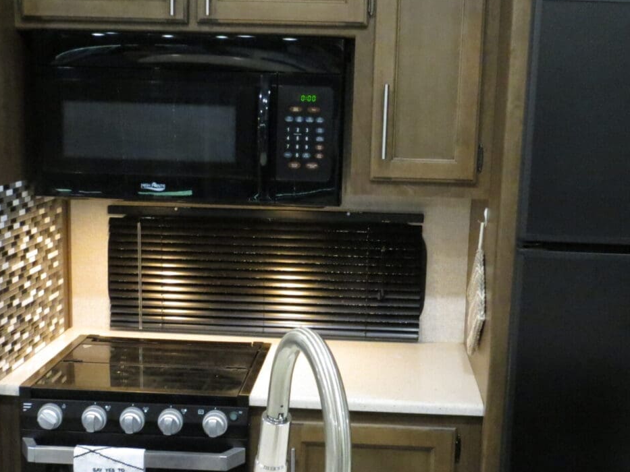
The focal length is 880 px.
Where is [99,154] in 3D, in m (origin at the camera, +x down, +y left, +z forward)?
(-0.23, 0.60, 2.47)

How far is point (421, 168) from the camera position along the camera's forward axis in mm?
2400

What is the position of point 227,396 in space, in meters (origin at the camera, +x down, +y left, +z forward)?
(0.41, 0.23, 2.25)

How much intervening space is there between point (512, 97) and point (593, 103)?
19 centimetres

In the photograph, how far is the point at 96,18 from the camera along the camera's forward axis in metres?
2.39

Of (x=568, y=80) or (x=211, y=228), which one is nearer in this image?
(x=568, y=80)

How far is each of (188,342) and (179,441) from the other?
1.66ft

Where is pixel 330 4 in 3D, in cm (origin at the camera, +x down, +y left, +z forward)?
(-61, -4, 235)

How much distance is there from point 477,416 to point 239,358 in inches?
28.8

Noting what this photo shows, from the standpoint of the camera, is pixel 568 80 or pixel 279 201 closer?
pixel 568 80

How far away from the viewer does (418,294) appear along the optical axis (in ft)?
9.19

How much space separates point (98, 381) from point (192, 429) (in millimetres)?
297

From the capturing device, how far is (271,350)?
107 inches

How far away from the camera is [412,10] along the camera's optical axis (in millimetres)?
2355

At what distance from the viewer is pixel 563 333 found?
84.4 inches

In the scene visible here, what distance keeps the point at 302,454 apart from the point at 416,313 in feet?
2.32

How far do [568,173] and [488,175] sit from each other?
317mm

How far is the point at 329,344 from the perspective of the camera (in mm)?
2779

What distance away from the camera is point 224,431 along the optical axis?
7.35 ft

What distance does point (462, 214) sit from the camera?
110 inches
